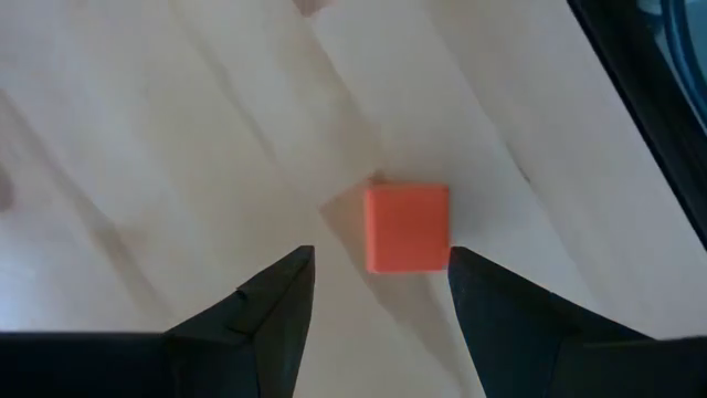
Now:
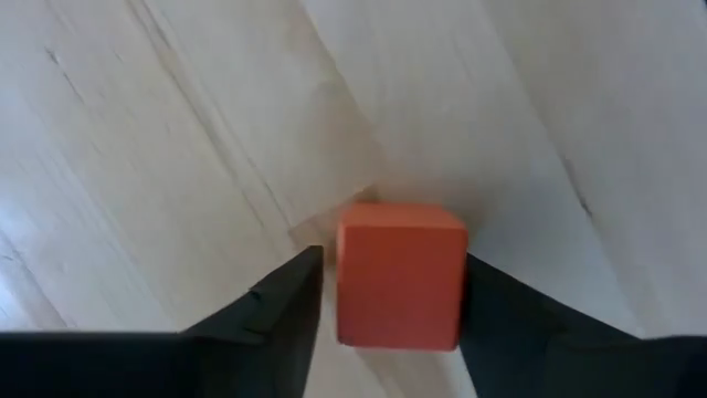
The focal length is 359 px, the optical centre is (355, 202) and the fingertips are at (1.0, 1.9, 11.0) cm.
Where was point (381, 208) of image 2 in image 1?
[389, 186]
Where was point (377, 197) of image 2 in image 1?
[384, 178]
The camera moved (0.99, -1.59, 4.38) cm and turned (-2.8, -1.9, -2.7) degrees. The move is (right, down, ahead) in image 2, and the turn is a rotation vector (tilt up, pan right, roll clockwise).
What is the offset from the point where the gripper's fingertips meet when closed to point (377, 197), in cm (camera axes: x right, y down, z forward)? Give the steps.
In image 1: (384, 178)
Lens distortion: small
With the camera's turn undone = (384, 178) rotated by (2.8, 1.9, 2.7) degrees = (398, 162)
Disparity in y = 162 - 197 = -35 px
Pixels from centre = 162 - 202 = -40 px
Depth = (focal length * move down - pixels from centre * move ahead) / disparity = (359 * (-1.59) - (-40) * 4.38) / (-35) = (-570.81 - (-175.2)) / (-35) = -395.61 / (-35) = 11.3 cm
Right of the camera = (x - centre x) * depth / focal length = (377 - 355) * 11.3 / 359 = 0.7 cm
Down from the camera = (y - centre y) * depth / focal length = (197 - 202) * 11.3 / 359 = -0.2 cm
From the fingertips = (right, down, depth) - fingertips = (0.7, -0.2, 11.3) - (1.0, 1.9, 11.0) = (-0.3, -2.1, 0.3) cm
Between the fingers? no
